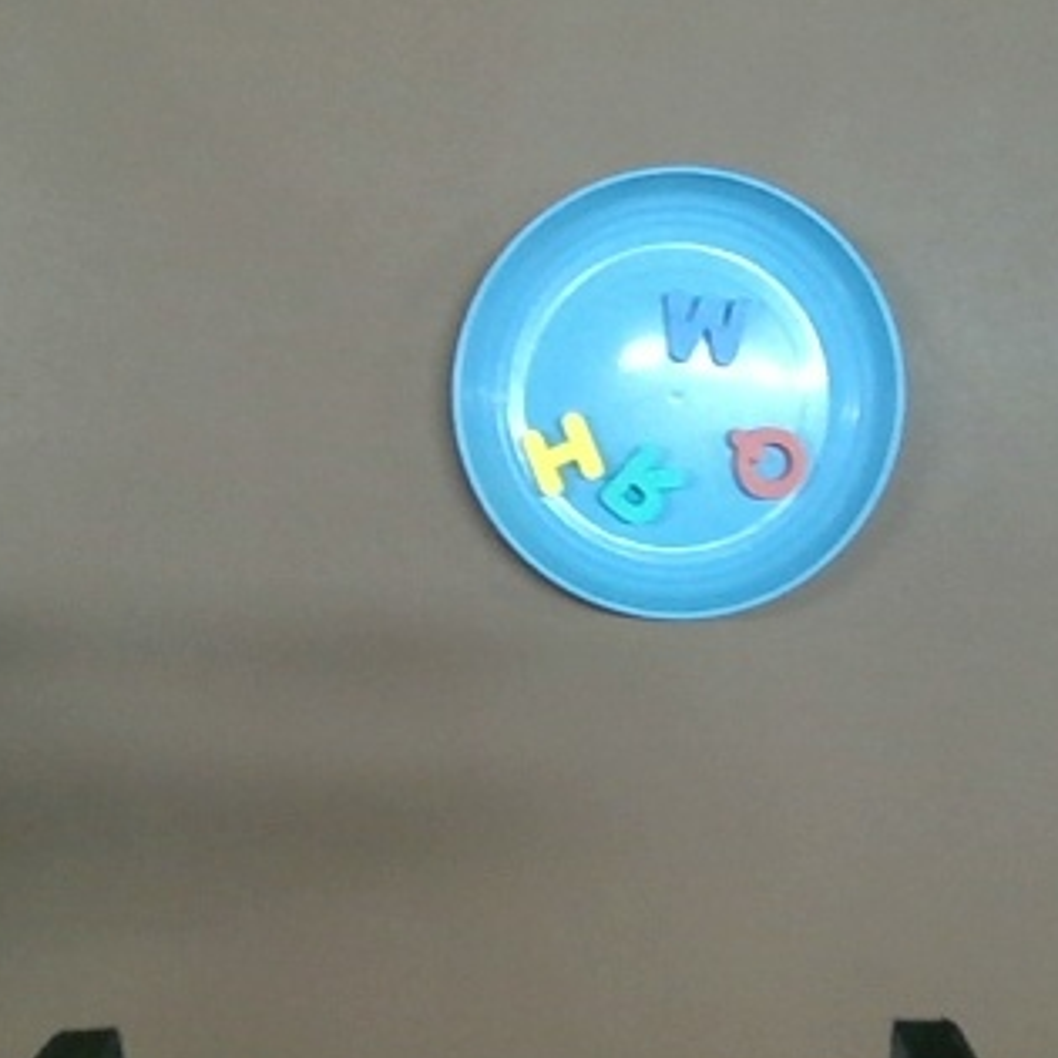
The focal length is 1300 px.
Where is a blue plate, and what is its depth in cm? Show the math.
Pixel: (676, 347)
Opposite edges: (678, 169), (678, 616)
Apparent size = 616 − 169 = 447 px
Physical size ≈ 19.7 cm
Distance = focal length × physical size / apparent size = 1300 × 19.7 / 447 = 57.3 cm
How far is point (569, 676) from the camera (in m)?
0.607
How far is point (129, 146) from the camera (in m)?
0.588
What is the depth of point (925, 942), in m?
0.616
